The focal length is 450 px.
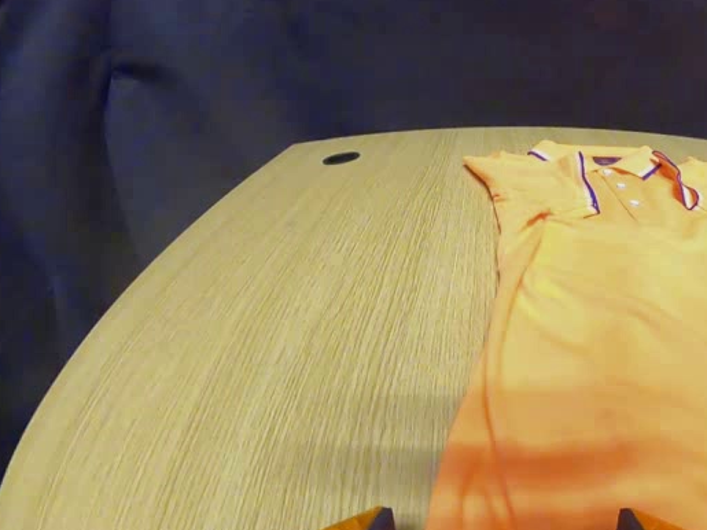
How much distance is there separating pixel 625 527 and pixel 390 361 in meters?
0.174

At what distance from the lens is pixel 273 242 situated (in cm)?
43.6

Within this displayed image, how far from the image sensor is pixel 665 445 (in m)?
0.151

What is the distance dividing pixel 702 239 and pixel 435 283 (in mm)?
240

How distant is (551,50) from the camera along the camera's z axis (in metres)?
0.575

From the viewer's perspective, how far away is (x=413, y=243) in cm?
37.6

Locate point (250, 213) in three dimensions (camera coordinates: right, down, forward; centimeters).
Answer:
(-12.7, -7.2, 52.3)

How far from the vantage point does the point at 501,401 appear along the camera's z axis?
0.675 feet

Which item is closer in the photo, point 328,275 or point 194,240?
point 328,275

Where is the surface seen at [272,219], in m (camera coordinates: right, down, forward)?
(-0.093, -0.060, 0.492)

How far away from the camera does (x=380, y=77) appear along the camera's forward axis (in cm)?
69.0

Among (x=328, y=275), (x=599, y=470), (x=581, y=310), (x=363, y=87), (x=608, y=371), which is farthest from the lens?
(x=363, y=87)

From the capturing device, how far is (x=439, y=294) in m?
0.307

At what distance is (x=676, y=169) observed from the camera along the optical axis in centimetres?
39.8

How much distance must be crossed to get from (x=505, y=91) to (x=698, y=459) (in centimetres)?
66.9

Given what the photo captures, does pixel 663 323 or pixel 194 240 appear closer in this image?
pixel 663 323

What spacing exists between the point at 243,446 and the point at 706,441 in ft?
0.817

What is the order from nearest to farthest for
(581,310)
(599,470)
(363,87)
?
(599,470) → (581,310) → (363,87)

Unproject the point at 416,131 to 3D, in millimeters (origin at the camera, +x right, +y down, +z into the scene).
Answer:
(92, -263, 727)

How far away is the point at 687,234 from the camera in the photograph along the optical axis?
30.4cm

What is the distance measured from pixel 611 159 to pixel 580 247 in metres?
0.246

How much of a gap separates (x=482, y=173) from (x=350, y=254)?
0.669 feet

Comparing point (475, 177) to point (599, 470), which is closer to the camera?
point (599, 470)
